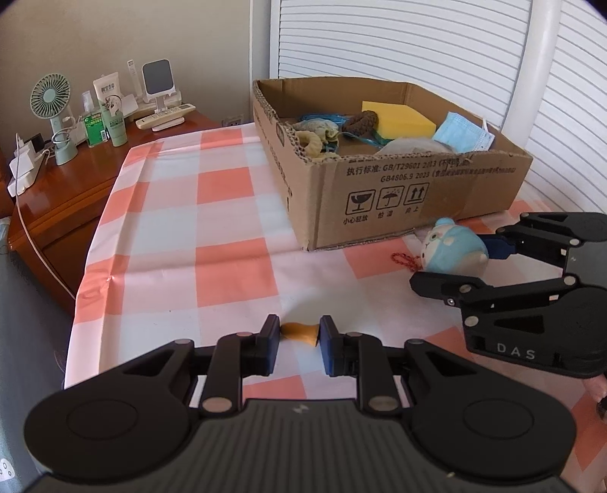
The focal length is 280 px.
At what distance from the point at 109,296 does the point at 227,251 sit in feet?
0.315

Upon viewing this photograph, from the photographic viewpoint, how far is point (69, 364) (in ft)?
0.440

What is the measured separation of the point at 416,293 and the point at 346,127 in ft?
0.690

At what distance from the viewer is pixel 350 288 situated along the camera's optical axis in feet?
0.617

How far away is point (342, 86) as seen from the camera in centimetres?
34.3

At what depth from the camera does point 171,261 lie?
0.194 m

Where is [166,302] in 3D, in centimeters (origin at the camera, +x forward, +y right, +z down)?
(17.1, -8.8, 3.2)

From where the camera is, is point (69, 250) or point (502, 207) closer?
point (502, 207)

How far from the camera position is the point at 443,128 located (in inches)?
10.09

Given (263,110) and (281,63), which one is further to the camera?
(281,63)

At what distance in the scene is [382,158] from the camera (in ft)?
0.521

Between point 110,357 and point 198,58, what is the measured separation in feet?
2.782

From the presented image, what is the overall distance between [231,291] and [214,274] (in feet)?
0.064

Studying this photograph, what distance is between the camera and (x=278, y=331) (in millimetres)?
138

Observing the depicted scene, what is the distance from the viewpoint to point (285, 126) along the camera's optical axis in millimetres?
181

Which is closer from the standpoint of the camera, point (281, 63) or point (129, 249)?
point (129, 249)

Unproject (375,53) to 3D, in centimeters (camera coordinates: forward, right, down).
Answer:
(50.3, 16.8, -44.7)
